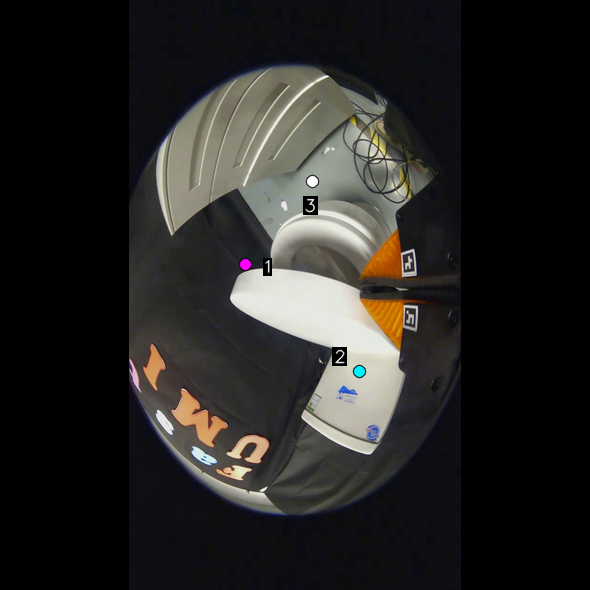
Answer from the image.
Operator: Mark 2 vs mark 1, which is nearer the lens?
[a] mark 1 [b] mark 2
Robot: b
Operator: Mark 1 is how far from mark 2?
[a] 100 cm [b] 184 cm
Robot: a
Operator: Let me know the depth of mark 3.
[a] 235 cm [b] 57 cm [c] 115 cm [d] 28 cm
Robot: b
